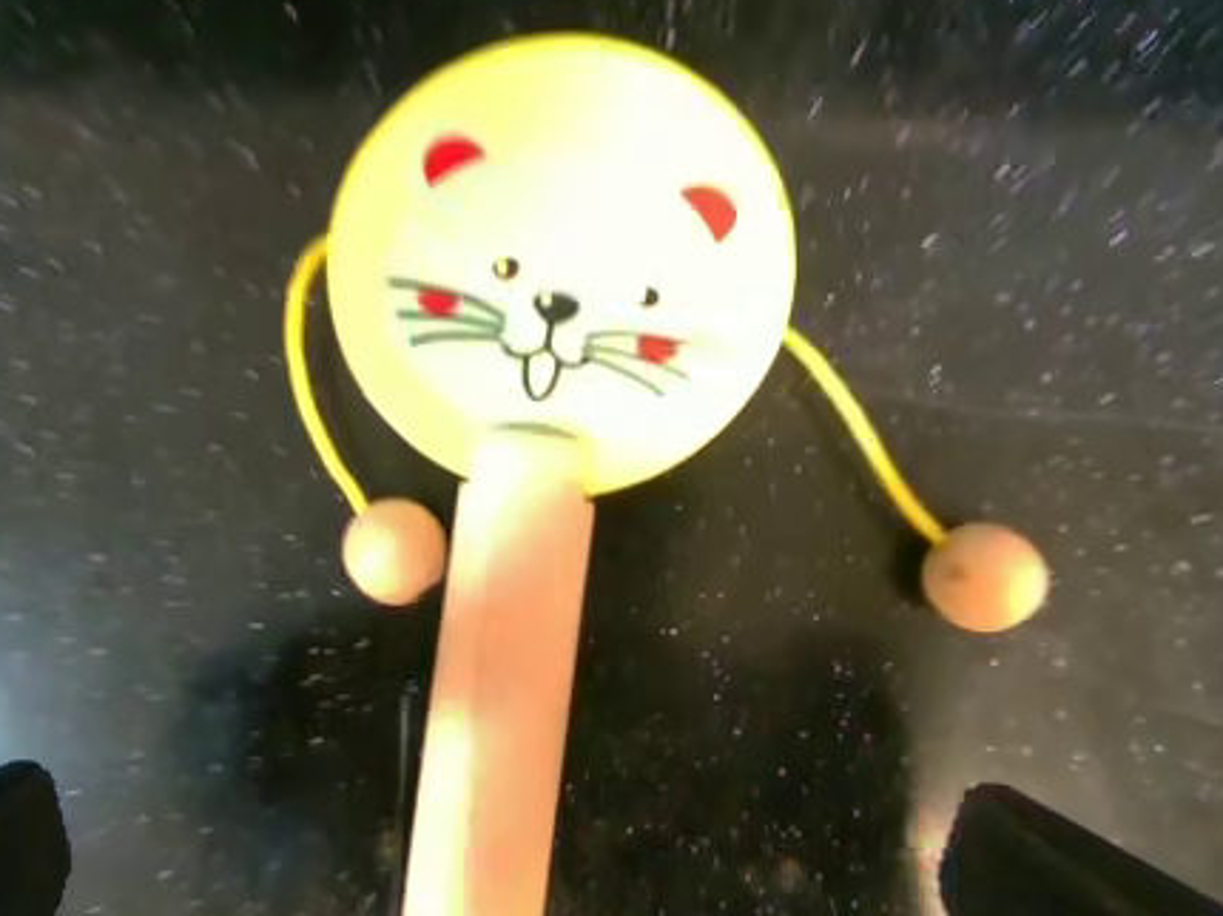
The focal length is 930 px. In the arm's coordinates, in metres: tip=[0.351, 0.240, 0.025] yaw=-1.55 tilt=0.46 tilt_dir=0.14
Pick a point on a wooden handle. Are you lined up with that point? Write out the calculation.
Wooden handle: at (487, 692)
Spot straight below the gripper: (507, 789)
Gap right in the picture ≈ -0.002 m
Gap up in the picture ≈ 0.011 m
Picture right, in the arm's axes = (cos(yaw), sin(yaw)) = (cos(-1.55), sin(-1.55)) = (0.021, -1.000)
Picture up, in the arm's axes = (-sin(yaw), cos(yaw)) = (1.000, 0.021)
Move = gap right × picture right + gap up × picture up = -0.002 × (0.021, -1.000) + 0.011 × (1.000, 0.021) = (0.011, 0.002) m
Target = tip + move = (0.351, 0.240) + (0.011, 0.002) = (0.362, 0.242) m
Distance to move = √(0.011² + 0.002²) = 0.011 m
Lined up (within 0.02 m)? 0.011 < 0.02, so yes
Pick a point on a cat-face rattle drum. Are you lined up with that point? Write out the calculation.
Cat-face rattle drum: at (561, 291)
Spot straight below the gripper: (507, 789)
Gap right in the picture ≈ 0.004 m
Gap up in the picture ≈ 0.053 m
Picture right, in the arm's axes = (cos(yaw), sin(yaw)) = (cos(-1.55), sin(-1.55)) = (0.021, -1.000)
Picture up, in the arm's axes = (-sin(yaw), cos(yaw)) = (1.000, 0.021)
Move = gap right × picture right + gap up × picture up = 0.004 × (0.021, -1.000) + 0.053 × (1.000, 0.021) = (0.053, -0.003) m
Target = tip + move = (0.351, 0.240) + (0.053, -0.003) = (0.404, 0.237) m
Distance to move = √(0.053² + (-0.003)²) = 0.053 m
Lined up (within 0.02 m)? 0.053 ≥ 0.02, so no
